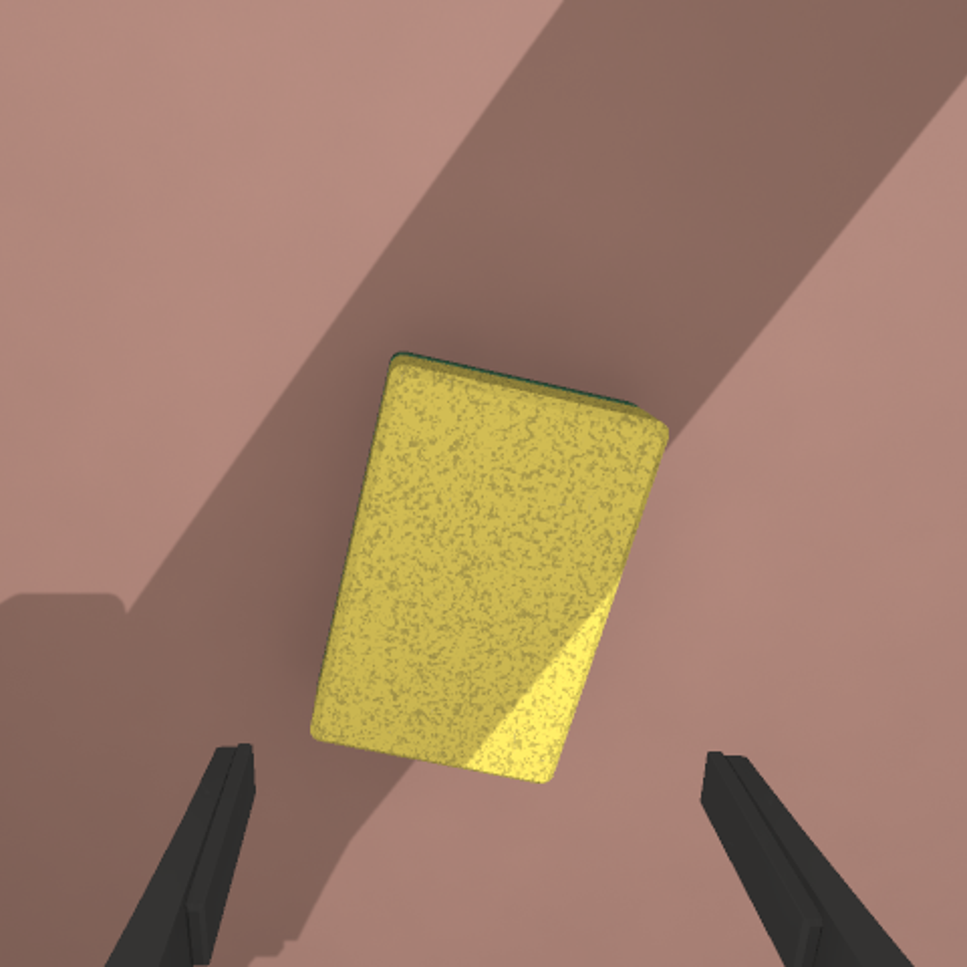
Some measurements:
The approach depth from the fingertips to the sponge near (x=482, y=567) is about 0.07 meters.
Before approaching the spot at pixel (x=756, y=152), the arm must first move 0.07 meters to the right and 0.09 meters up.
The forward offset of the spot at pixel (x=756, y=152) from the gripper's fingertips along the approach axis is 0.10 meters.
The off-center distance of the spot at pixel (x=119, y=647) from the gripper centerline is 0.09 meters to the left.
